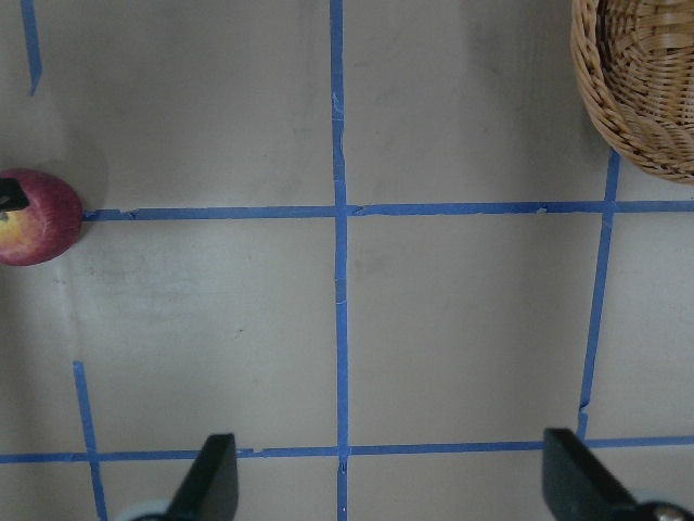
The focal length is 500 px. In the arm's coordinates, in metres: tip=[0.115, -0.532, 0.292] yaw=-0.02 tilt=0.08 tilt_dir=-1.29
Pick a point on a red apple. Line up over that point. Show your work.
Red apple: at (37, 232)
Where the gripper would land: (355, 263)
Error right in the image ≈ -0.238 m
Error up in the image ≈ 0.043 m
Image right, in the arm's axes = (cos(yaw), sin(yaw)) = (cos(-0.02), sin(-0.02)) = (1.000, -0.020)
Image up, in the arm's axes = (-sin(yaw), cos(yaw)) = (0.020, 1.000)
Move = error right × image right + error up × image up = -0.238 × (1.000, -0.020) + 0.043 × (0.020, 1.000) = (-0.237, 0.048) m
Target = tip + move = (0.115, -0.532) + (-0.237, 0.048) = (-0.122, -0.484) m
Length of the move = √((-0.237)² + 0.048²) = 0.242 m
Lined up before moving (within 0.02 m)? 0.242 ≥ 0.02, so no
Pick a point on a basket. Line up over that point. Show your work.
Basket: at (632, 46)
Where the gripper would land: (355, 263)
Error right in the image ≈ 0.223 m
Error up in the image ≈ 0.173 m
Image right, in the arm's axes = (cos(yaw), sin(yaw)) = (cos(-0.02), sin(-0.02)) = (1.000, -0.020)
Image up, in the arm's axes = (-sin(yaw), cos(yaw)) = (0.020, 1.000)
Move = error right × image right + error up × image up = 0.223 × (1.000, -0.020) + 0.173 × (0.020, 1.000) = (0.226, 0.169) m
Target = tip + move = (0.115, -0.532) + (0.226, 0.169) = (0.341, -0.363) m
Length of the move = √(0.226² + 0.169²) = 0.282 m
Lined up before moving (within 0.02 m)? 0.282 ≥ 0.02, so no
